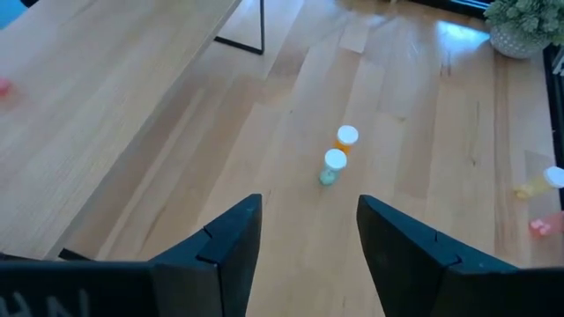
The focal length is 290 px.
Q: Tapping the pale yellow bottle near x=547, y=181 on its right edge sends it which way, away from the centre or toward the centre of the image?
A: toward the centre
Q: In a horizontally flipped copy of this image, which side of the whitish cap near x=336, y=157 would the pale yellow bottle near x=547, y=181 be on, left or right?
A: left
